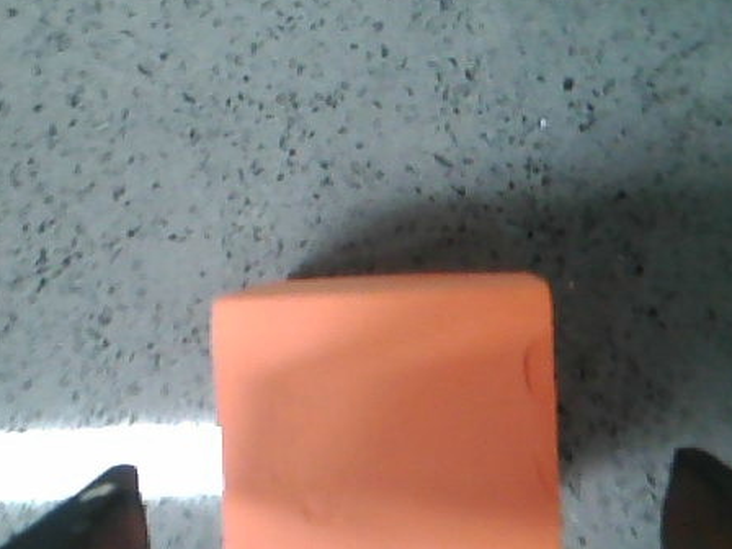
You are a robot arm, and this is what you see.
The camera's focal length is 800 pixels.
Question: Find the depth of the orange block.
Answer: 14.6 cm

Question: by how far is the orange block above or below the gripper axis in the wrist cam image
Answer: up: 0.2 cm

Question: Side offset from my fingertips to the orange block?
Answer: left: 0.7 cm

